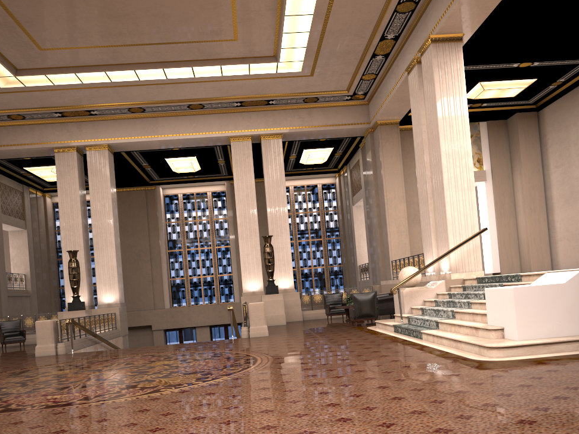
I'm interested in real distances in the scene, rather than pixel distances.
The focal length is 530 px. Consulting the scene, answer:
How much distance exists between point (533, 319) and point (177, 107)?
1374 cm

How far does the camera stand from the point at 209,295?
2453 centimetres

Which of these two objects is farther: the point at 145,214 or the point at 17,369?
the point at 145,214

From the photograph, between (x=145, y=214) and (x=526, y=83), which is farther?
(x=145, y=214)

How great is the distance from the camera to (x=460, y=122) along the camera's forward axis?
11921 mm

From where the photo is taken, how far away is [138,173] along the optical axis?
72.3 feet

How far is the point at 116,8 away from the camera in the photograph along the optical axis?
1203 centimetres

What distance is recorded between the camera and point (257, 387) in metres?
5.42

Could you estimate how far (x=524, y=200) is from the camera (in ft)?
58.5

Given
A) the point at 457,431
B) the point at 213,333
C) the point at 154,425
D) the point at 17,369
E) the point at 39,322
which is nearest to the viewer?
the point at 457,431

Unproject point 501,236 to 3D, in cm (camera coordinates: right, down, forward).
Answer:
(736, 68, 1828)

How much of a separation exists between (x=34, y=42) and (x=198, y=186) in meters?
12.5

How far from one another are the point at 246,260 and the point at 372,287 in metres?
4.39

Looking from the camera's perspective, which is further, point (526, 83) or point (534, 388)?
point (526, 83)

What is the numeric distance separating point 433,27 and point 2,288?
660 inches

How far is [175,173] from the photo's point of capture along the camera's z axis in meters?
23.1

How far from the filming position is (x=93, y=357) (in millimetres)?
10354

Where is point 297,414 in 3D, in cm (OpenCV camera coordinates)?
(7, 159, 409)

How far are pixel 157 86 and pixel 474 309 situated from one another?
11.5 metres

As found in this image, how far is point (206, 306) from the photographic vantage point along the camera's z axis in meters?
23.5

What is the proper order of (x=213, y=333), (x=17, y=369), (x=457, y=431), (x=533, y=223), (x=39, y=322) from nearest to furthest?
(x=457, y=431) < (x=17, y=369) < (x=39, y=322) < (x=533, y=223) < (x=213, y=333)

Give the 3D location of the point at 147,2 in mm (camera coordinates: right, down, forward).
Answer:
(-3044, -4568, 11905)

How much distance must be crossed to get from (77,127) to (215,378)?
13704mm
